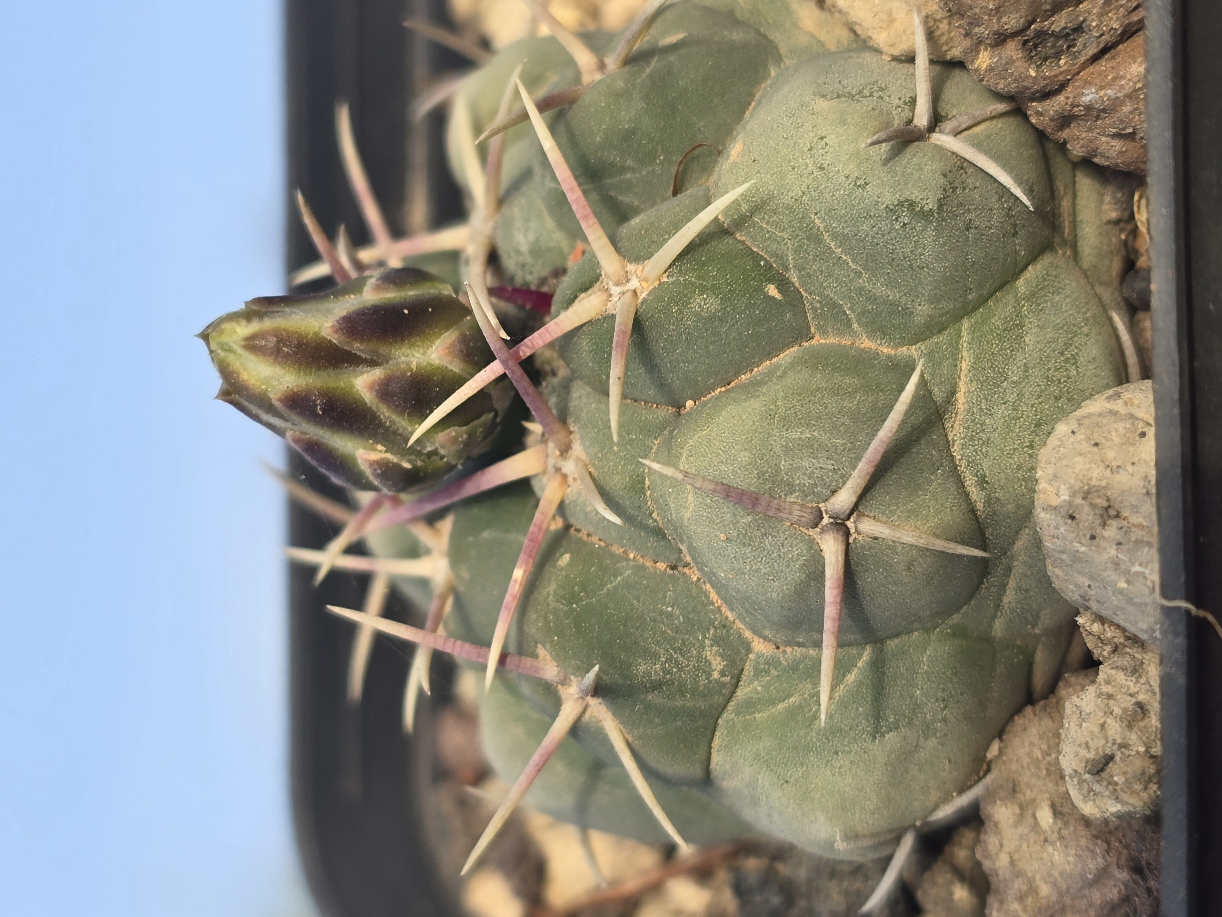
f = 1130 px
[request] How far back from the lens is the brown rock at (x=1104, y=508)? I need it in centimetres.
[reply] about 6.9 centimetres
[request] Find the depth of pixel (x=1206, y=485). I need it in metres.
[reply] about 0.064 metres
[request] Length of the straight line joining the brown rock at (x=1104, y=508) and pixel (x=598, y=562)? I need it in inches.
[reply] about 1.4 inches
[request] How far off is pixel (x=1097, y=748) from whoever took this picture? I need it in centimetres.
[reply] about 7.4 centimetres
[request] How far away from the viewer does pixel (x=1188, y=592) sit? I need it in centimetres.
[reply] about 6.4 centimetres
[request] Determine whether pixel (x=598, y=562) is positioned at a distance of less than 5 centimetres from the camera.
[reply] no
